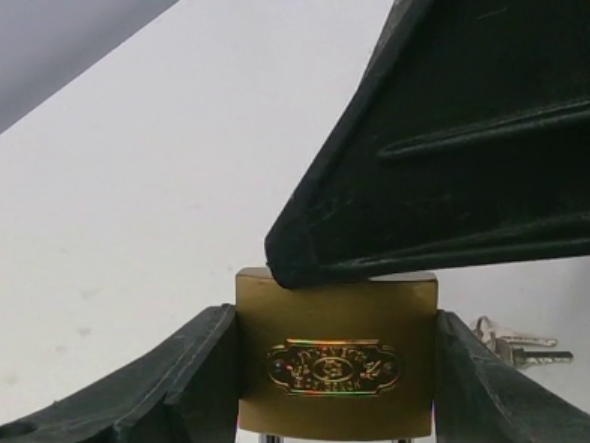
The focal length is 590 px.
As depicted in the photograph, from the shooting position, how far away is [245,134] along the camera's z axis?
1.540ft

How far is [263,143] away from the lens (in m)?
0.455

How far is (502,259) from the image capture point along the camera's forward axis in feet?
0.370

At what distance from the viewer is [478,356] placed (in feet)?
0.344

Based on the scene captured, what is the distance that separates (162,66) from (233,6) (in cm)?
11.7

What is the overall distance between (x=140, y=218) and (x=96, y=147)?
0.116 m

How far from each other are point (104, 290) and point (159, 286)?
3.8cm

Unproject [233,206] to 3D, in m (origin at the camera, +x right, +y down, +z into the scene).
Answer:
(-0.041, -0.010, 0.411)

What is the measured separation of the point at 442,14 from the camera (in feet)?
0.341

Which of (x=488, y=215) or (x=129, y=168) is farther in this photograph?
(x=129, y=168)

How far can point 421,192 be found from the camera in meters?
0.116

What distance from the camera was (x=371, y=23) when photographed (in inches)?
21.58

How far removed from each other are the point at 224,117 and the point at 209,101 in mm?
33

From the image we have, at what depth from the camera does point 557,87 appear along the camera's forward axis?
0.102 meters

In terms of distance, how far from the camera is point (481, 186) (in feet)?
0.369

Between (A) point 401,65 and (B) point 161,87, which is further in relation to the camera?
(B) point 161,87

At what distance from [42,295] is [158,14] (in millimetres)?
442

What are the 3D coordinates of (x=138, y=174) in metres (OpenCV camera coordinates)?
(-0.118, -0.035, 0.467)

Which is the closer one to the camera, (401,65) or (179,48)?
(401,65)

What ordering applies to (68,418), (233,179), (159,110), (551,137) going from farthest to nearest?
(159,110), (233,179), (551,137), (68,418)

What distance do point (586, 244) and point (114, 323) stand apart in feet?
1.015

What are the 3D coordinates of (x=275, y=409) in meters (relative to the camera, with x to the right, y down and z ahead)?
(-0.004, 0.044, 0.136)

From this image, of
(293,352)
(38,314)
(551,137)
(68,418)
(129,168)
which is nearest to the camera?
(68,418)
